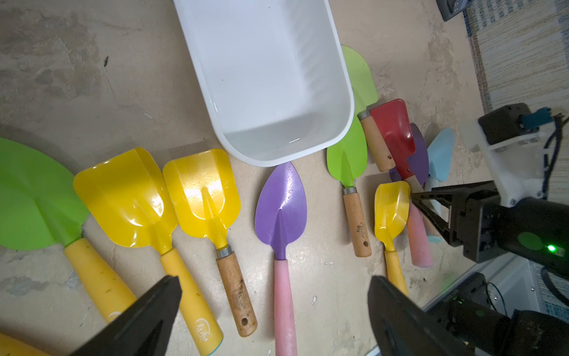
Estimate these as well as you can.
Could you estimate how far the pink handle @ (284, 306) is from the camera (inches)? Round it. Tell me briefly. In this image, the depth of the pink handle @ (284, 306) is roughly 9 in.
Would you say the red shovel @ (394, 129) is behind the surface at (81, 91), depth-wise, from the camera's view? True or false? True
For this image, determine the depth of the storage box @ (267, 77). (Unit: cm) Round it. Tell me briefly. The camera is separated from the storage box @ (267, 77) by 26 cm.
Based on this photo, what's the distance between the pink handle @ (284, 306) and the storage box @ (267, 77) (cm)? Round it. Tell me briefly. Going straight from the pink handle @ (284, 306) to the storage box @ (267, 77) covers 27 cm.
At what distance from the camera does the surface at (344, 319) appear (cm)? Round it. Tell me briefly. From the viewpoint of this photo, the surface at (344, 319) is 29 cm away.
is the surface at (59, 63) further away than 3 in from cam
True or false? True
